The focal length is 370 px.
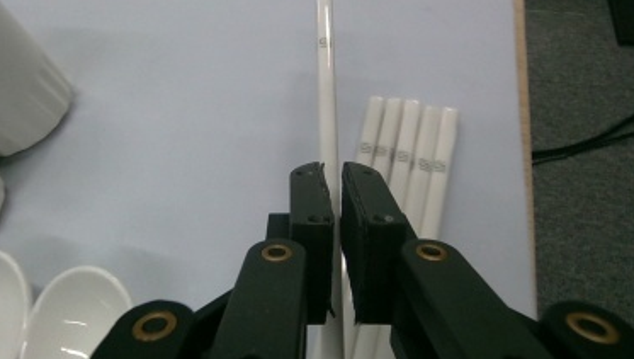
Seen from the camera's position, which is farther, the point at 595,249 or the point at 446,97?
the point at 595,249

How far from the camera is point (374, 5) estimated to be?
21.6cm

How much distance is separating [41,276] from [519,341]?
17.8cm

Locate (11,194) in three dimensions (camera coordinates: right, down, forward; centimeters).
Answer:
(-15.1, 0.8, 17.4)

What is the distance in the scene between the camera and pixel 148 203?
0.165 metres

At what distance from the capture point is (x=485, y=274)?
0.453 feet

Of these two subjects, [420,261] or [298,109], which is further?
[298,109]

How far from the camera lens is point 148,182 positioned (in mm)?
171

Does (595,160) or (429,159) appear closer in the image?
(429,159)

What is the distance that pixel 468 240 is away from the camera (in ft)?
0.475

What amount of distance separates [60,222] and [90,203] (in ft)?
0.050

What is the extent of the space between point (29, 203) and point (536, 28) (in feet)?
4.449

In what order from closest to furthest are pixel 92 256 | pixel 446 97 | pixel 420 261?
pixel 420 261, pixel 92 256, pixel 446 97

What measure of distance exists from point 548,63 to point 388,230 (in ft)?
4.062

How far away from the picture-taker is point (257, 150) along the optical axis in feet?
0.571

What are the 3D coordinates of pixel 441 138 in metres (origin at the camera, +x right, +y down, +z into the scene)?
(0.053, -0.018, 0.160)

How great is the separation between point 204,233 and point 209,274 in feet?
0.059

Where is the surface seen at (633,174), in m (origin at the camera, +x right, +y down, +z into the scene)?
(0.736, -0.013, 0.888)

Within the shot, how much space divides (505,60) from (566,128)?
3.122ft

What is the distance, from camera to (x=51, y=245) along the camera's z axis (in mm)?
159

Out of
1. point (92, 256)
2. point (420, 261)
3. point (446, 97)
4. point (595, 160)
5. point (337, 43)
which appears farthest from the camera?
point (595, 160)

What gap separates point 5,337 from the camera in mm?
129

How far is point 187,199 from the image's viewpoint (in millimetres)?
164
